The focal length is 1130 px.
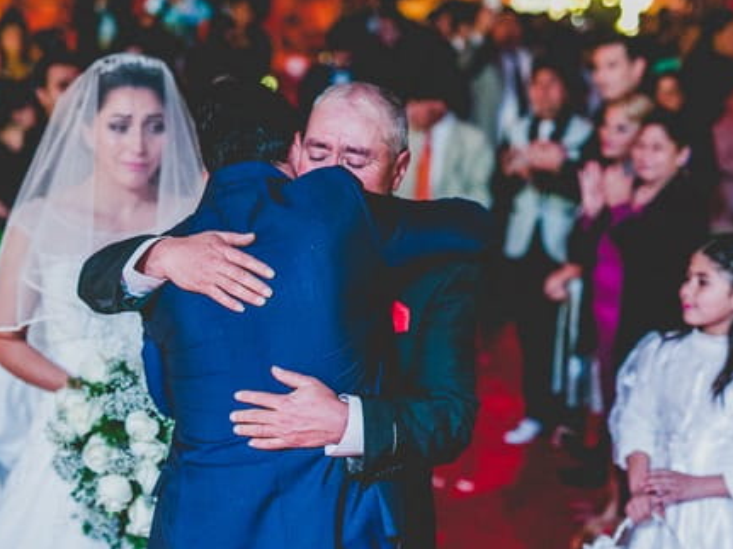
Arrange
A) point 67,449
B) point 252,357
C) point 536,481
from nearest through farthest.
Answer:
point 252,357, point 67,449, point 536,481

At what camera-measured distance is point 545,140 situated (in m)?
4.91

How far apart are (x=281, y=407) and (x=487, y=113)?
17.0 feet

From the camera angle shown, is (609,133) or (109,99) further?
(609,133)

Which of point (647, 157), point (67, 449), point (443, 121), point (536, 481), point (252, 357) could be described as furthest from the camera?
point (443, 121)

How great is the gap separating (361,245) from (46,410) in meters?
1.51

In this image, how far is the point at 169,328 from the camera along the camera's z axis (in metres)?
1.79

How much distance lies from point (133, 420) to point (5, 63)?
15.4 ft

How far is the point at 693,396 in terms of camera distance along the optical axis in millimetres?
2845

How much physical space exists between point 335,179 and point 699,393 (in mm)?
1506

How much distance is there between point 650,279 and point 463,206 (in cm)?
196

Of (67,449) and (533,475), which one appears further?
(533,475)

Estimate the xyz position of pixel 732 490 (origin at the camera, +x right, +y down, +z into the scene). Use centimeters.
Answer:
(88, 52, 268)

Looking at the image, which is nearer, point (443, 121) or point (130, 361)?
point (130, 361)

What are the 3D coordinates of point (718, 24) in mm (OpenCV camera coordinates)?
(1896, -1347, 5984)

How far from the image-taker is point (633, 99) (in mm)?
4413

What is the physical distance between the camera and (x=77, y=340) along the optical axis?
295cm

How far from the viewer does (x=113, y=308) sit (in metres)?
1.92

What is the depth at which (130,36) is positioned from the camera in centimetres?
629

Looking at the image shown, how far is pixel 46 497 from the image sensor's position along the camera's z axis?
109 inches

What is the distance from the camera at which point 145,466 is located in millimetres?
2545

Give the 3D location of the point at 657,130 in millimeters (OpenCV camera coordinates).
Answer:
(981, -488, 3763)

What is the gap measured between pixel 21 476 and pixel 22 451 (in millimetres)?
266
